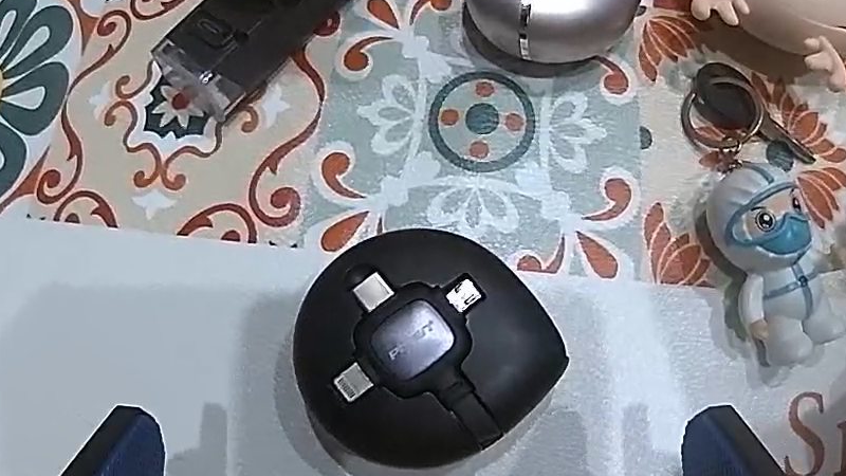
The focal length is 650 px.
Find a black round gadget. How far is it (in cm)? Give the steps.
Location: (427, 349)
Edge pixels: (331, 435), (503, 263)
Size in the image = √((503 − 331)² + (435 − 263)²) = 243 px
Physical size ≈ 5.3 cm
Depth = focal length × physical size / size in the image = 650 × 5.3 / 243 = 14.2 cm
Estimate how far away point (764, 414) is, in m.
0.150
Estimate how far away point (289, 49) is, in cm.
18.6
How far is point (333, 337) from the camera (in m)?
0.137
